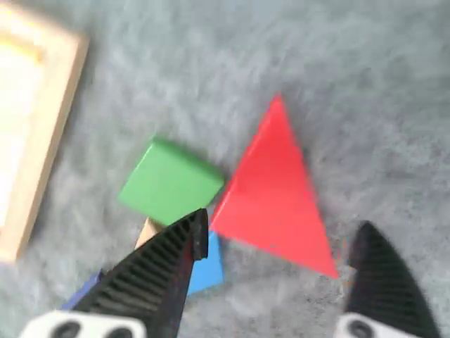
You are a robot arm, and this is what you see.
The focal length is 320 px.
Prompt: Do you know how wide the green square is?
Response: 1.4 in.

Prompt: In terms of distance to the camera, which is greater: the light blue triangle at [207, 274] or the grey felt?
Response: The light blue triangle.

